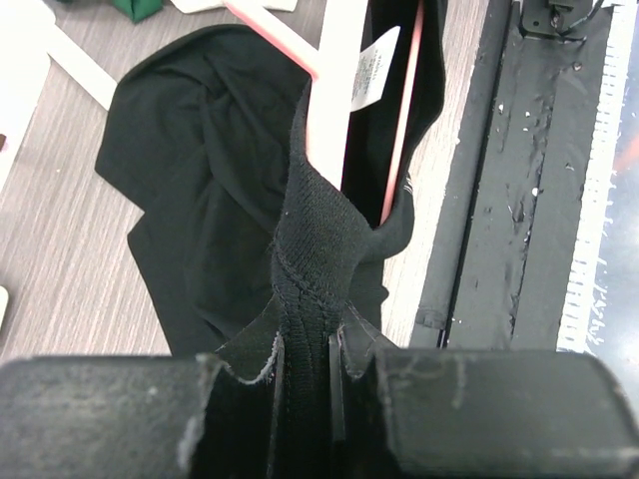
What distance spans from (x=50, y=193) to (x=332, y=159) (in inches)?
18.94

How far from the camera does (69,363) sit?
0.109 feet

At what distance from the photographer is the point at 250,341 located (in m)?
0.089

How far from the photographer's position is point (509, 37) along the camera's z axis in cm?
43.7

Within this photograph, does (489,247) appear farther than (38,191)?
No

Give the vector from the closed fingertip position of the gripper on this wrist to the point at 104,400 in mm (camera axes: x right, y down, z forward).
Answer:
(-14, -5, -118)

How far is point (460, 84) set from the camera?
1.431 feet

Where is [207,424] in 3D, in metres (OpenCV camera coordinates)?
(-0.009, 0.014, 0.030)

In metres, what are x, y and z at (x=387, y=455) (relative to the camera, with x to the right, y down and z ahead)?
(0.006, 0.019, 0.034)

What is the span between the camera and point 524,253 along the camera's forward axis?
39.6 centimetres

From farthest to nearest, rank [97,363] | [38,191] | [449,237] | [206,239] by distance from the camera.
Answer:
1. [38,191]
2. [449,237]
3. [206,239]
4. [97,363]

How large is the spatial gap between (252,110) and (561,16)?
35.3cm

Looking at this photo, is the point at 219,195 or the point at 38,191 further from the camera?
the point at 38,191

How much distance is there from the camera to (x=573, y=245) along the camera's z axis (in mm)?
392

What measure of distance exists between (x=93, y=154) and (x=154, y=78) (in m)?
0.116

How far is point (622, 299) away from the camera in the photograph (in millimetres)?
380

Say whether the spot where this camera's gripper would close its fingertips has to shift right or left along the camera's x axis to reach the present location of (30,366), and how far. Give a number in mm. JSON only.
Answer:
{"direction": "left", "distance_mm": 21}

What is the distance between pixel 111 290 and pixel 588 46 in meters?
0.587

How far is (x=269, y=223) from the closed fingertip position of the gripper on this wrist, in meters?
0.248

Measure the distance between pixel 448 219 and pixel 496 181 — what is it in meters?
0.064

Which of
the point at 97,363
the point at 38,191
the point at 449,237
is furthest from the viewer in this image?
the point at 38,191

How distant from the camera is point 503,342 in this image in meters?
0.383

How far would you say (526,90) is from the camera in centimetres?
42.4

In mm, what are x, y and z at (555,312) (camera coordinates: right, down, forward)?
(232, 70, 383)

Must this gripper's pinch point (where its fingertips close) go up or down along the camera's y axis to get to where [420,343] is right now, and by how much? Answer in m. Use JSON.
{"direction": "down", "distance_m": 0.085}

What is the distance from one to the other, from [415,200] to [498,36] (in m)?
0.219
